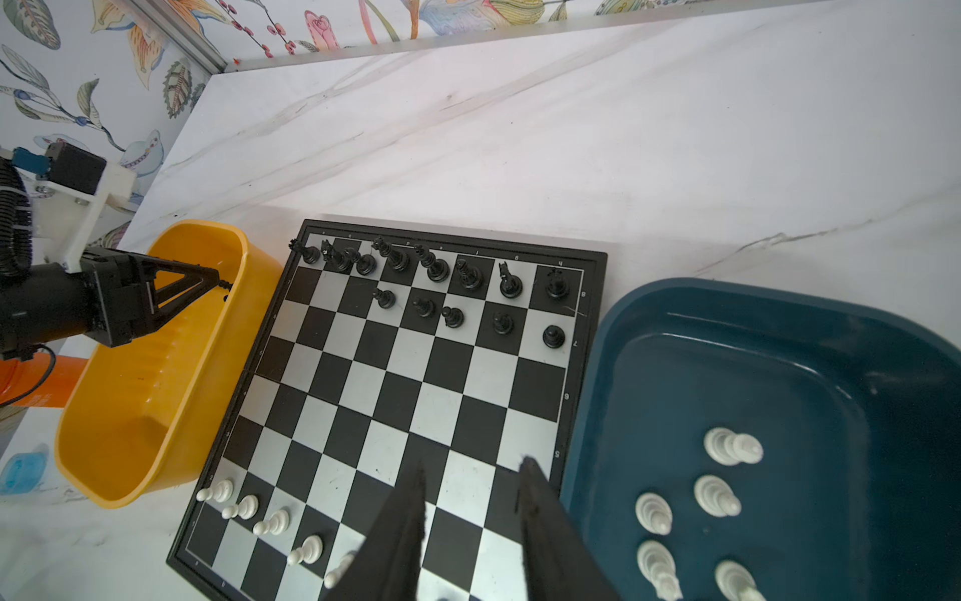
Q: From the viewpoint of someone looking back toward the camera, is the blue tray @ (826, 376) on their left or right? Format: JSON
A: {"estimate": "left"}
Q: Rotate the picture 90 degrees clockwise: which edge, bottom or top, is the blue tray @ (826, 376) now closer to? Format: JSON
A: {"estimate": "bottom"}
